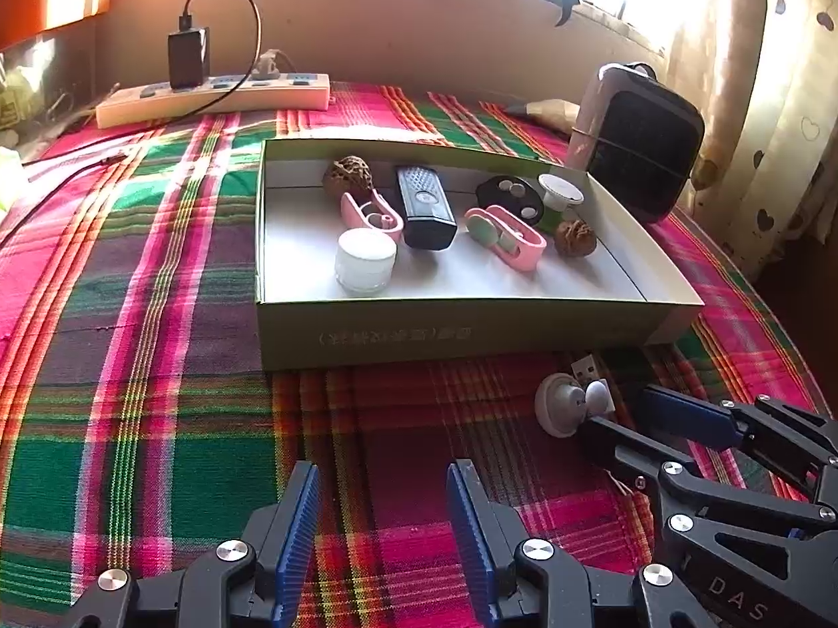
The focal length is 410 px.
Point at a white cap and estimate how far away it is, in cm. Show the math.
Location: (365, 250)
Edges: (335, 256), (392, 265)
Size in the image = √((392 - 335)² + (265 - 256)²) = 58 px
Actual size ≈ 2.6 cm
Distance = focal length × actual size / size in the image = 410 × 2.6 / 58 = 18.4 cm
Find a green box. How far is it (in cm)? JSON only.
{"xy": [457, 301], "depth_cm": 14.3}
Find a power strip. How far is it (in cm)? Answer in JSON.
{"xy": [290, 90], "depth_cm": 33.3}
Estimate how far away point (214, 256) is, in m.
0.19
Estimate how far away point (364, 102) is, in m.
0.40
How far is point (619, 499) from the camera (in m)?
0.14
